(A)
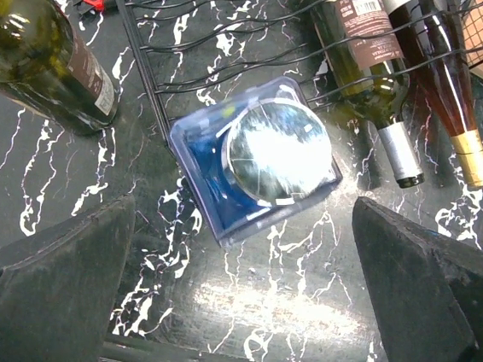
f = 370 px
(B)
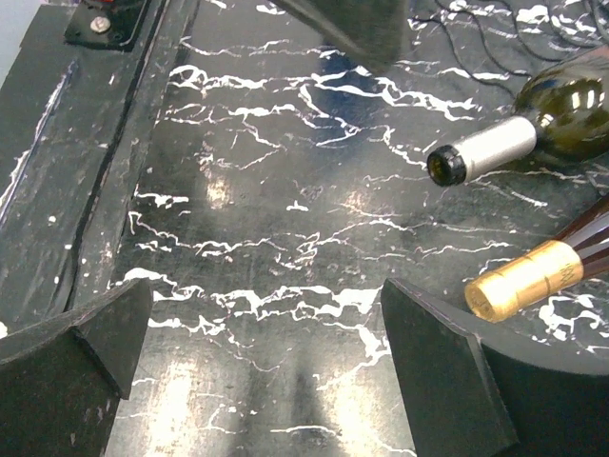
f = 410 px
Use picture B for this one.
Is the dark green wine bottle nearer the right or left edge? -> right
